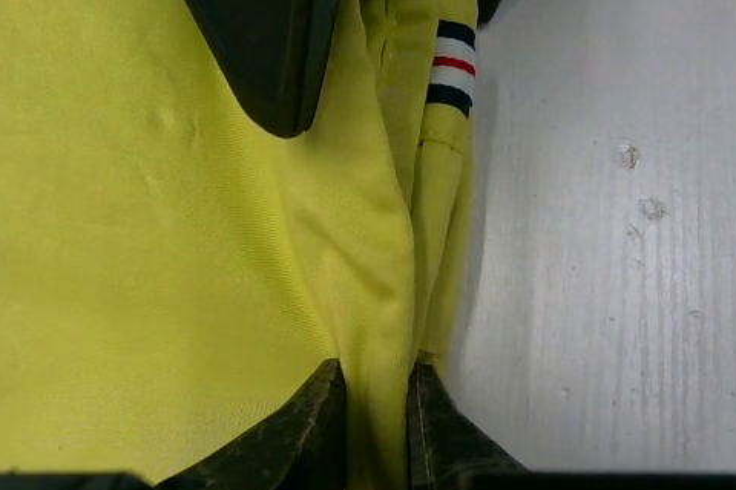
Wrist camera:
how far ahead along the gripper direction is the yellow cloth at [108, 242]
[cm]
Approximately 3.3 centimeters
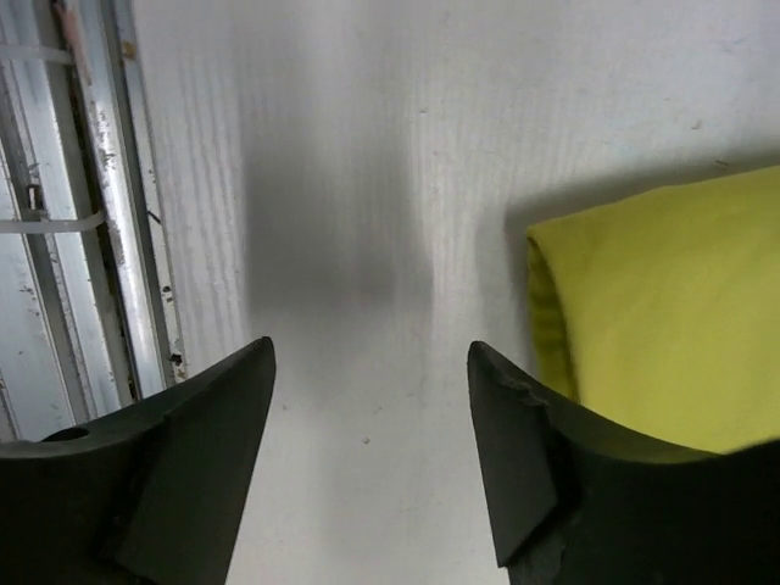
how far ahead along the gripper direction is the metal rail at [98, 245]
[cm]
Approximately 3.7 centimeters
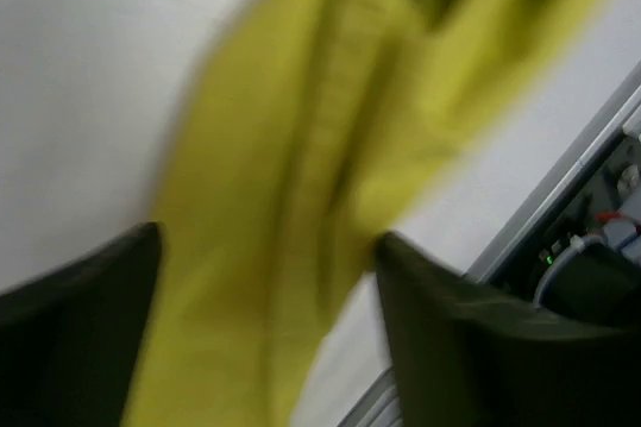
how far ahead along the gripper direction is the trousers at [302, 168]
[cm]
Approximately 3.0 centimeters
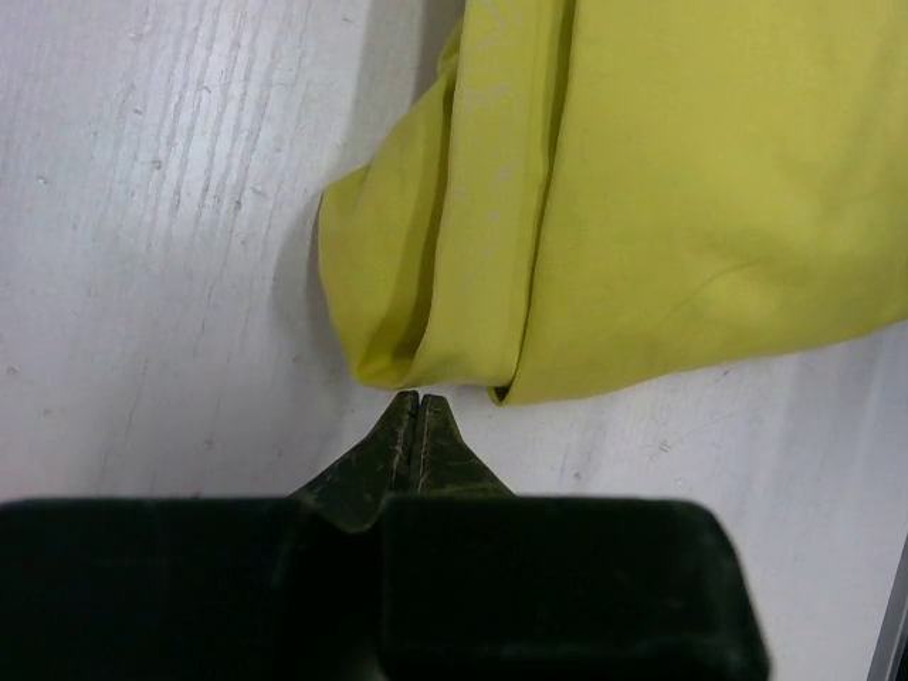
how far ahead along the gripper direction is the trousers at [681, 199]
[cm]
Approximately 6.4 centimeters
